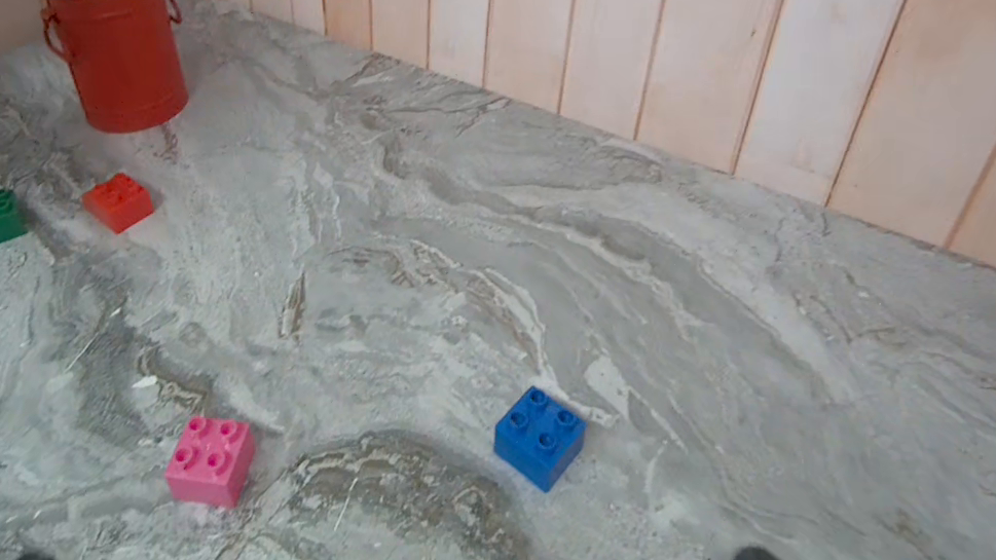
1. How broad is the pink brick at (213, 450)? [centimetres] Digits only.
3.7
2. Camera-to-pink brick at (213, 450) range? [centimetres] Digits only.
34.0
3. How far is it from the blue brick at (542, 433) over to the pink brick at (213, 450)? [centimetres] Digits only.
16.1
